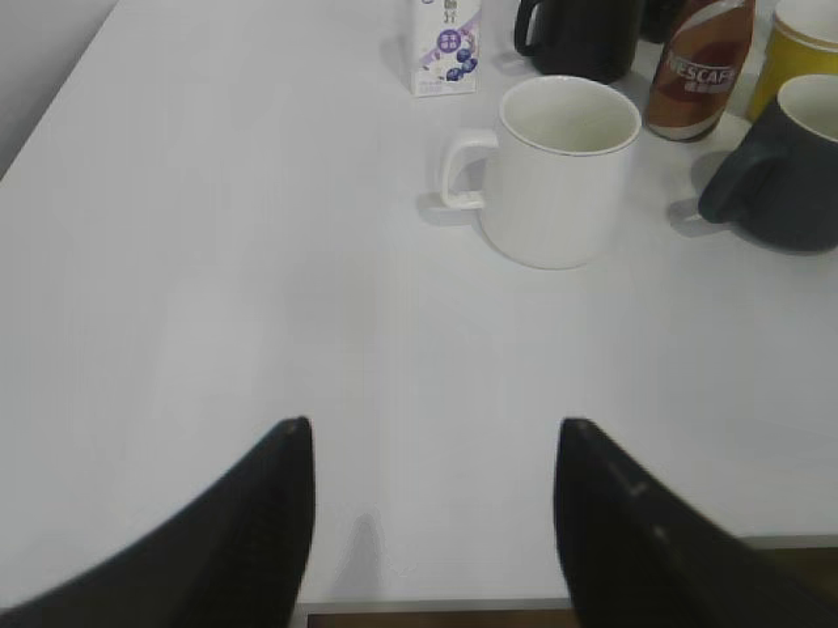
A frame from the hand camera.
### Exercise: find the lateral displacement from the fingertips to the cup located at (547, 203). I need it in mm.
right by 70

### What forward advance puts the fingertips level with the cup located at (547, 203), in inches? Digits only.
10.5

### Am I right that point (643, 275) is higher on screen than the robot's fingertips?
yes

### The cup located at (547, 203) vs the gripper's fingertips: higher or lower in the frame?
higher

